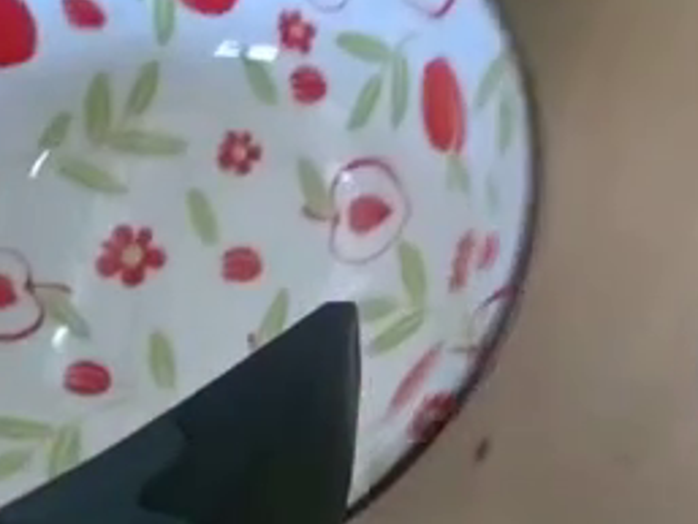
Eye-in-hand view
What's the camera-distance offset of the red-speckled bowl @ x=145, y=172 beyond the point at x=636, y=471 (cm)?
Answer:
Relative to the camera, the red-speckled bowl @ x=145, y=172 is deeper than the point at x=636, y=471 by 4.5 cm.
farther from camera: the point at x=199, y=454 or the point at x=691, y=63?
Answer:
Between the point at x=199, y=454 and the point at x=691, y=63, the more distant from the lens is the point at x=691, y=63.
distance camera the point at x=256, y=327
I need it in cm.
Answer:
The range from the camera to the point at x=256, y=327 is 18.3 cm.
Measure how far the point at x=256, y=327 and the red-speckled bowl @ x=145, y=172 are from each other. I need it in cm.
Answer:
The straight-line distance between the point at x=256, y=327 and the red-speckled bowl @ x=145, y=172 is 4.4 cm.
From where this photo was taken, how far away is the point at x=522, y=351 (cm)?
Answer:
The point at x=522, y=351 is at a depth of 16.7 cm.
